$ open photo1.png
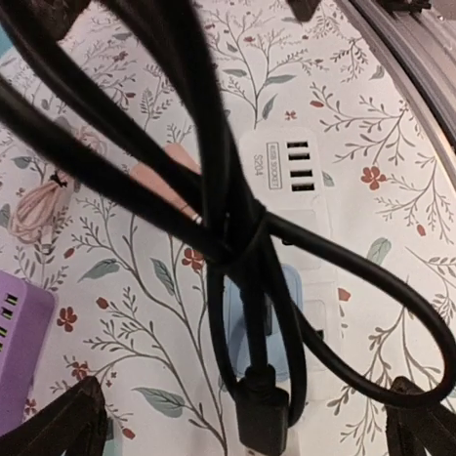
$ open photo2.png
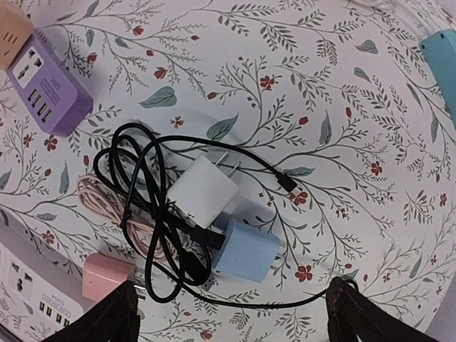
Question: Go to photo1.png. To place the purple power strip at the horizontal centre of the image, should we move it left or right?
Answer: right

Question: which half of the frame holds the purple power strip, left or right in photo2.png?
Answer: left

